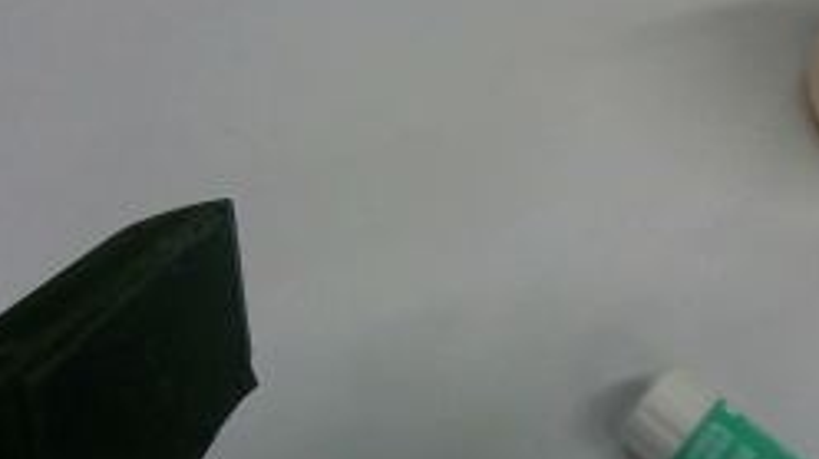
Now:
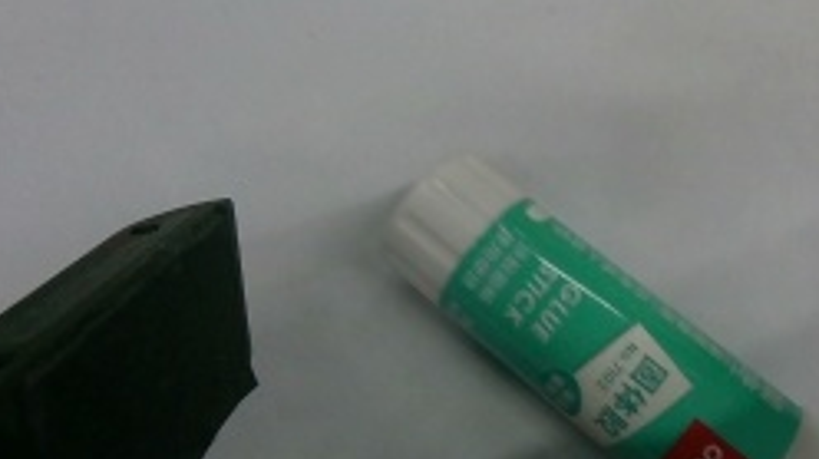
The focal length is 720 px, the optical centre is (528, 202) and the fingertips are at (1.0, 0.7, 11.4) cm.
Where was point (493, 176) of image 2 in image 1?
[698, 383]
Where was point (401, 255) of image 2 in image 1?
[638, 437]
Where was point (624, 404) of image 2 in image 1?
out of view
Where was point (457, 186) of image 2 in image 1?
[678, 390]
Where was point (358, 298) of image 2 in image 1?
out of view
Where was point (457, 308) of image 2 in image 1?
out of view
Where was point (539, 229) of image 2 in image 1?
[735, 421]
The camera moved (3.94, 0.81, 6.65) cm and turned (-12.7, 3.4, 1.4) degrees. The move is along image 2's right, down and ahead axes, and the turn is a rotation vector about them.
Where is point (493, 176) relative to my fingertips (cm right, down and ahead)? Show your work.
Match in image 1: (698, 383)
Lens distortion: small
With the camera's turn undone = (698, 383) rotated by (12.7, -3.4, -1.4) degrees = (651, 215)
Parallax in x = 651 - 493 = 158 px
Pixels from centre = 651 - 528 = 123 px
Depth = (focal length * move right - pixels from centre * move ahead) / parallax = (720 * 3.94 - 123 * 6.65) / 158 = (2836.8 - 817.95) / 158 = 2018.85 / 158 = 12.8 cm
Right of the camera = (x - centre x) * depth / focal length = (493 - 528) * 12.8 / 720 = -0.6 cm
Down from the camera = (y - centre y) * depth / focal length = (176 - 202) * 12.8 / 720 = -0.5 cm
From the fingertips = (right, down, depth) - fingertips = (-0.6, -0.5, 12.8) - (1.0, 0.7, 11.4) = (-1.6, -1.2, 1.4) cm
Is that point where the fingertips would close? no
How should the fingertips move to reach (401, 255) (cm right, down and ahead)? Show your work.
Match in image 1: (638, 437)
Lens distortion: small
With the camera's turn undone = (638, 437) rotated by (12.7, -3.4, -1.4) degrees = (594, 267)
Parallax in x = 594 - 401 = 193 px
Pixels from centre = 594 - 528 = 66 px
Depth = (focal length * move right - pixels from centre * move ahead) / parallax = (720 * 3.94 - 66 * 6.65) / 193 = (2836.8 - 438.9) / 193 = 2397.9 / 193 = 12.4 cm
Right of the camera = (x - centre x) * depth / focal length = (401 - 528) * 12.4 / 720 = -2.2 cm
Down from the camera = (y - centre y) * depth / focal length = (255 - 202) * 12.4 / 720 = 0.9 cm
From the fingertips = (right, down, depth) - fingertips = (-2.2, 0.9, 12.4) - (1.0, 0.7, 11.4) = (-3.2, 0.2, 1.0) cm
Is that point where the fingertips would close? maybe
